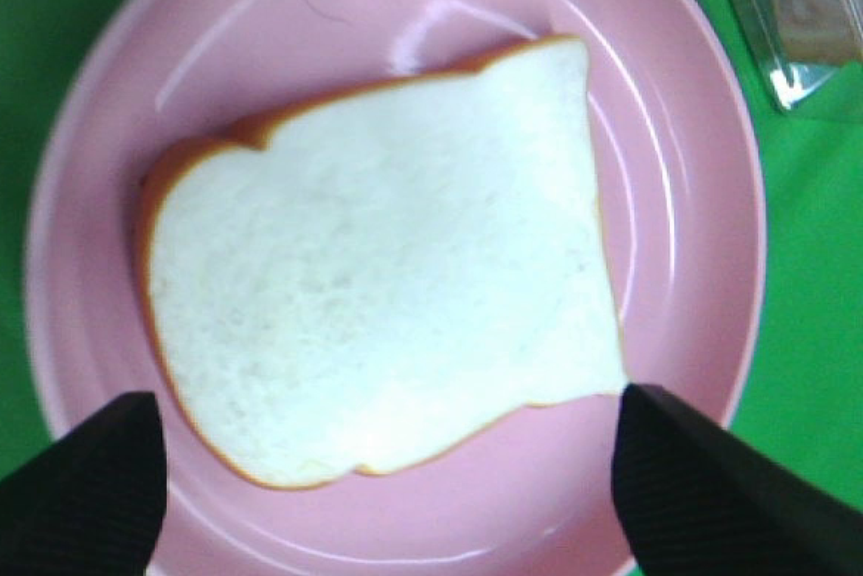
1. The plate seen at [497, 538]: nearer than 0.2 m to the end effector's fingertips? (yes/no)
Yes
